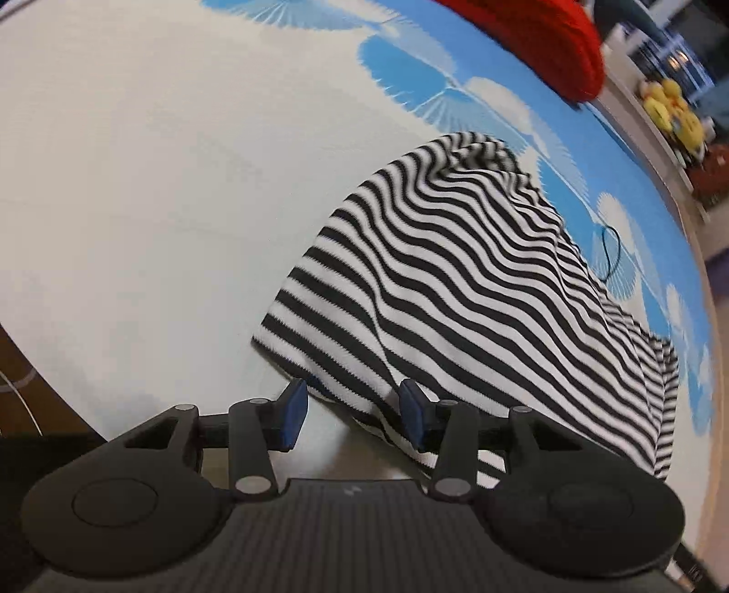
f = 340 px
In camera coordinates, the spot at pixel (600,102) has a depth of 33.8in.
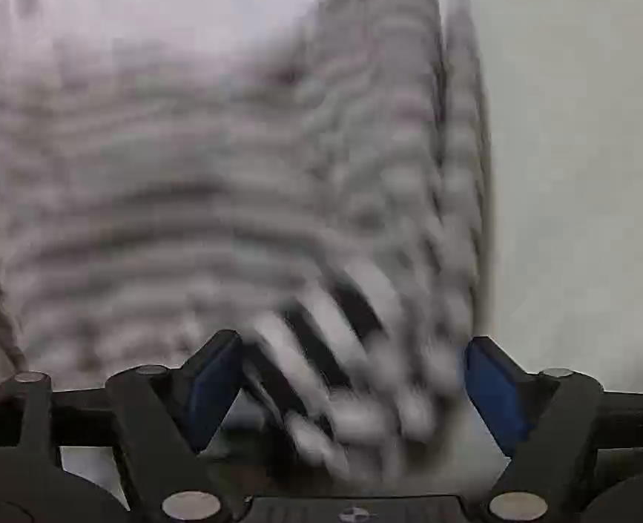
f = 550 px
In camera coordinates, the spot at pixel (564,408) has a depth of 3.2in.
